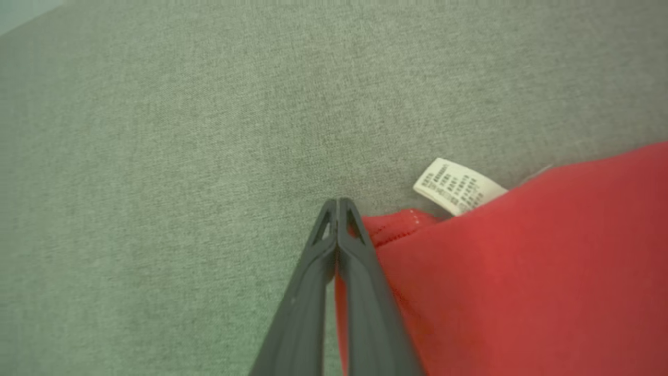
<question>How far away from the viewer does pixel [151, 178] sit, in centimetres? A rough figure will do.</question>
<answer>12 centimetres.</answer>
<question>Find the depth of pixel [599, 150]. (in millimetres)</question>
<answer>102 millimetres.</answer>
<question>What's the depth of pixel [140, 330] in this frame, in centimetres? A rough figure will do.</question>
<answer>11 centimetres.</answer>
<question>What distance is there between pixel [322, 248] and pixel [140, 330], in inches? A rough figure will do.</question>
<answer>4 inches.</answer>
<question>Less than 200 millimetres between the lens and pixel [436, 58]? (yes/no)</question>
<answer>Yes.</answer>
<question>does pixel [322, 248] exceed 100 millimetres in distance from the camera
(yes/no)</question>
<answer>No.</answer>
